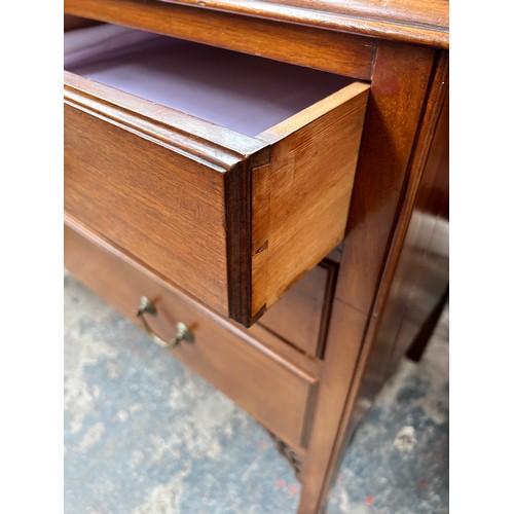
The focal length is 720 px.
Work out how far the brass hardware at 153,335 is from the camera's viewpoint. Give it in centimetres. 79.9
What's the camera's distance to the lower drawer at 209,344? Give it in centimetres. 81.6
